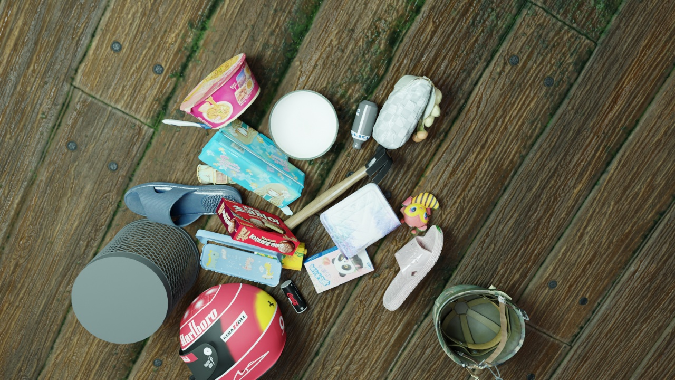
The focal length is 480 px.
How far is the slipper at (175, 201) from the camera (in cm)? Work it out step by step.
Edge pixels: (124, 195), (241, 201)
True span across the line of sight ≈ 26.7 cm
Span in pixels = √((241 − 124)² + (201 − 195)²) = 117 px
Distance = focal length × true span ÷ span in pixels = 480 × 26.7 ÷ 117 = 109.5 cm
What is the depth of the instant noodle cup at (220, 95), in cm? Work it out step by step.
Edge pixels: (180, 110), (245, 54)
True span across the line of sight ≈ 18.2 cm
Span in pixels = √((245 − 180)² + (110 − 54)²) = 86 px
Distance = focal length × true span ÷ span in pixels = 480 × 18.2 ÷ 86 = 101.6 cm
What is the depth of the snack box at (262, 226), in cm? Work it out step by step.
Edge pixels: (216, 214), (298, 241)
True span across the line of sight ≈ 19.3 cm
Span in pixels = √((298 − 216)² + (241 − 214)²) = 86 px
Distance = focal length × true span ÷ span in pixels = 480 × 19.3 ÷ 86 = 107.7 cm
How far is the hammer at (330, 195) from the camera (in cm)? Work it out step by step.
Edge pixels: (291, 229), (387, 153)
True span across the line of sight ≈ 28.4 cm
Span in pixels = √((387 − 291)² + (229 − 153)²) = 122 px
Distance = focal length × true span ÷ span in pixels = 480 × 28.4 ÷ 122 = 111.7 cm
